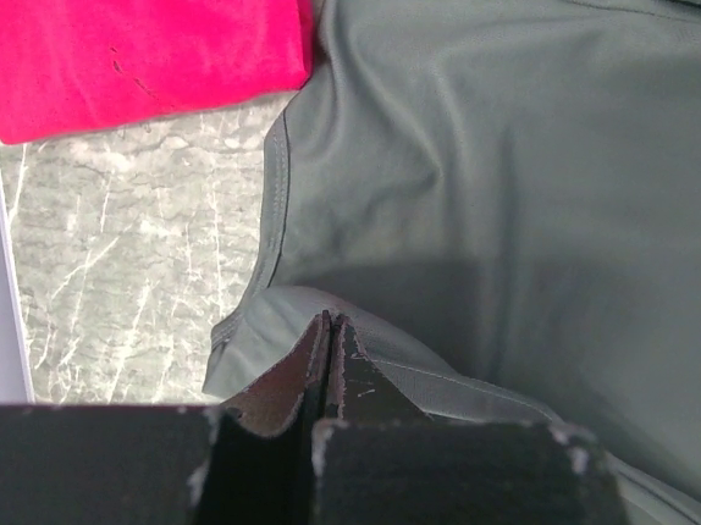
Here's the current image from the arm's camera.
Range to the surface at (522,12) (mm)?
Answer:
215 millimeters
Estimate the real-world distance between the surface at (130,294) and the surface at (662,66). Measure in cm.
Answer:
34.3 centimeters
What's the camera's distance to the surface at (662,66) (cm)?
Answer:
20.3 centimeters
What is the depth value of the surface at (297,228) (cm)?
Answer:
28.3 centimeters
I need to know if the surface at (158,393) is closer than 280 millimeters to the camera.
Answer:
nope
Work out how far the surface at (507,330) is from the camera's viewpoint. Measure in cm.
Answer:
25.8 centimeters
